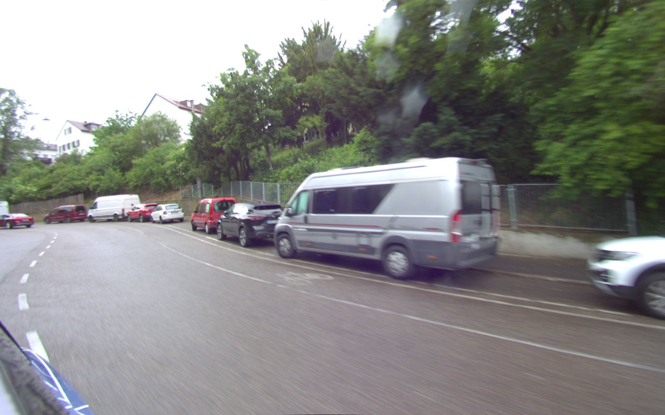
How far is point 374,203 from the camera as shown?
310 inches

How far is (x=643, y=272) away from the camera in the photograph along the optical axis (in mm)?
4891

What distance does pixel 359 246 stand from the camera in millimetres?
8066

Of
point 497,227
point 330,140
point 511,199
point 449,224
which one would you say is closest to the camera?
point 449,224

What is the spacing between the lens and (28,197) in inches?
1743

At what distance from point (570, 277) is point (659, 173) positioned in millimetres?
2597

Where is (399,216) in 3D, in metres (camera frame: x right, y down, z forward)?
(1.51, 0.20, 7.24)

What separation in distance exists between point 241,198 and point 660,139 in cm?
2197

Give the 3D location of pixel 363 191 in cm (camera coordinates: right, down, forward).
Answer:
(83, -33, 808)

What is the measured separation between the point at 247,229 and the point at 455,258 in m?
7.94

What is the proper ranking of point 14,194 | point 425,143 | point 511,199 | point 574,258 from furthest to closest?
point 14,194 → point 425,143 → point 511,199 → point 574,258

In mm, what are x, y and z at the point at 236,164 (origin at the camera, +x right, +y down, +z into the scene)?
(-6915, -3104, 26126)

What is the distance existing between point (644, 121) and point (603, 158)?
88.2 inches

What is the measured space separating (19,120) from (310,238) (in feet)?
310

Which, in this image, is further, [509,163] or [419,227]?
[509,163]

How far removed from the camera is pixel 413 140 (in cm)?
1033

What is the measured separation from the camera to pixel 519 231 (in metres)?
9.29

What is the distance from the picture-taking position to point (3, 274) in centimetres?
903

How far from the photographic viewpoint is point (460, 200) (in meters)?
6.41

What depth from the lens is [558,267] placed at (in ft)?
26.4

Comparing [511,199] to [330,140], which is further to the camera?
[330,140]

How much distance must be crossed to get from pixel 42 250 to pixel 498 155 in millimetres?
17813

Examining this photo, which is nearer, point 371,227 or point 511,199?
point 371,227
